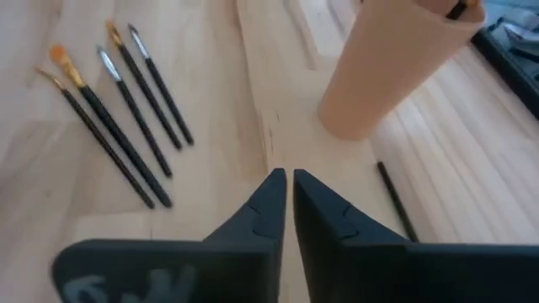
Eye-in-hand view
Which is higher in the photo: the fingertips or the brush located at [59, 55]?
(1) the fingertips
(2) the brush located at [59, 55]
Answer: (2) the brush located at [59, 55]
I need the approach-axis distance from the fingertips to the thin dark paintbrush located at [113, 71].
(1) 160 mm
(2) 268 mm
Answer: (1) 160 mm
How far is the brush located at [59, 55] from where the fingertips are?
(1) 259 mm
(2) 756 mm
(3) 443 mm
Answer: (1) 259 mm
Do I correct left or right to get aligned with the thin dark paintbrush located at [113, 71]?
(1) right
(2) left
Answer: (2) left
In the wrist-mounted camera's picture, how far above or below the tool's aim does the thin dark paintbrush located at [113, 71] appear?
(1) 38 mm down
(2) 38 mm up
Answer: (2) 38 mm up
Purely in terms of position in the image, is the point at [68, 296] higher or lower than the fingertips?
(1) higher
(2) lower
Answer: (2) lower
